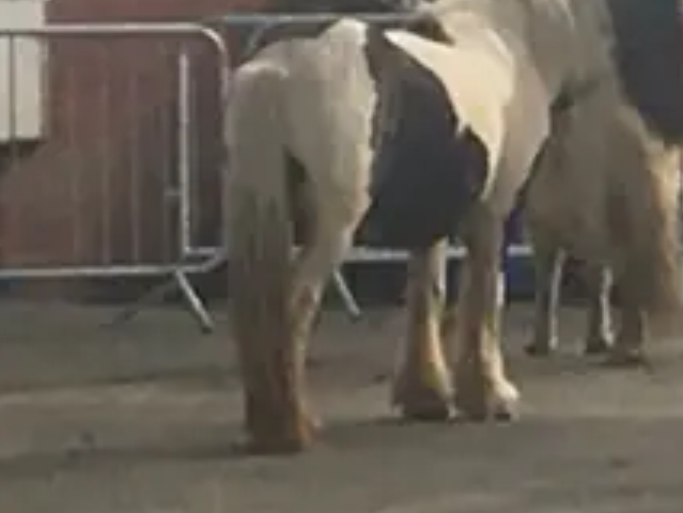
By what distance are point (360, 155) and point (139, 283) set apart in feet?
18.0

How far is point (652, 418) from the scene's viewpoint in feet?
46.5

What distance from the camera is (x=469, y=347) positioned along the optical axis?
14.4 m

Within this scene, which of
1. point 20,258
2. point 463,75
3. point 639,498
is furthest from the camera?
point 20,258

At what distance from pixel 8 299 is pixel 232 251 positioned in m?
5.35

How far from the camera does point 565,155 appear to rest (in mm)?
15816

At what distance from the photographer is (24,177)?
62.5ft

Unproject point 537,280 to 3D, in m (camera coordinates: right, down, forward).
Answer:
(0.81, 0.10, 16.78)

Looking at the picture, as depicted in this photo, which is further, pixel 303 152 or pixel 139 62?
pixel 139 62

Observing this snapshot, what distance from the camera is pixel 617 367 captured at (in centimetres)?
1594

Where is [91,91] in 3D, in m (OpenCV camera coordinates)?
(-1.18, -0.78, 19.12)

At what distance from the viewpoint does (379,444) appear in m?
13.6

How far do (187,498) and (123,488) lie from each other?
0.30 m

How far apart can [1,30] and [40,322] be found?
4.23 feet

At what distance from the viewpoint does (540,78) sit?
49.4 feet

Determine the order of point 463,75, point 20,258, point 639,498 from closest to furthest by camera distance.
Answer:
point 639,498, point 463,75, point 20,258

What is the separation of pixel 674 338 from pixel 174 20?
169 inches

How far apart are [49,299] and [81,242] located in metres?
0.60

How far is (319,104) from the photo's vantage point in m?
13.3

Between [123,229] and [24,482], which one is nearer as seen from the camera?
[24,482]

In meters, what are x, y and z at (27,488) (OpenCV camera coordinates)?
(-0.97, 0.71, 12.39)

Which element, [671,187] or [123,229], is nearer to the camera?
[671,187]

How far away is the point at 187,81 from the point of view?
1802cm
